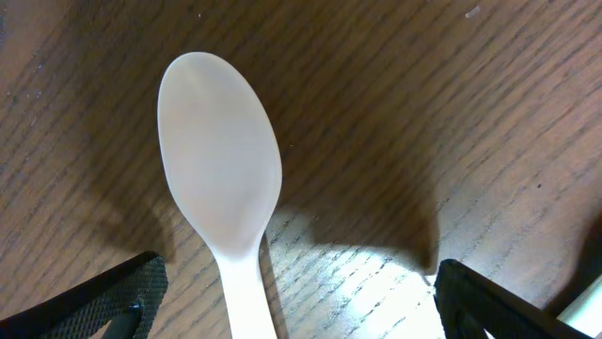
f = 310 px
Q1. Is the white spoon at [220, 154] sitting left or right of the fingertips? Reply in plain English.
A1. Left, I think.

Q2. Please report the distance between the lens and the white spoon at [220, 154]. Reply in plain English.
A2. 0.091 metres from the camera.

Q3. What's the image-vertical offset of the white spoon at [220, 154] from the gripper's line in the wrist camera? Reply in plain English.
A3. 0.037 metres up in the tool frame.

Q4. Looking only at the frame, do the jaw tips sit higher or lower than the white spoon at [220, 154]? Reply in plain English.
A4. The jaw tips are lower in the frame.

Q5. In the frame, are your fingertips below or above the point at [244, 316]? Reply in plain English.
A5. In the frame, the fingertips are above the point at [244, 316].

